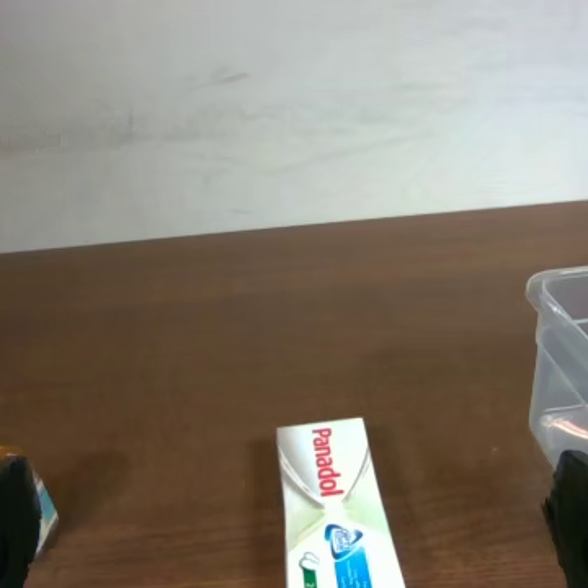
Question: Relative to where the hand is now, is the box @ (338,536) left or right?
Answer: right

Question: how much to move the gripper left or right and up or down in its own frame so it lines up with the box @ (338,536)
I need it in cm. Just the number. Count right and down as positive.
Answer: [1.9, 13.1]

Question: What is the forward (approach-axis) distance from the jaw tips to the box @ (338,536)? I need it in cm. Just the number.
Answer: 9.6

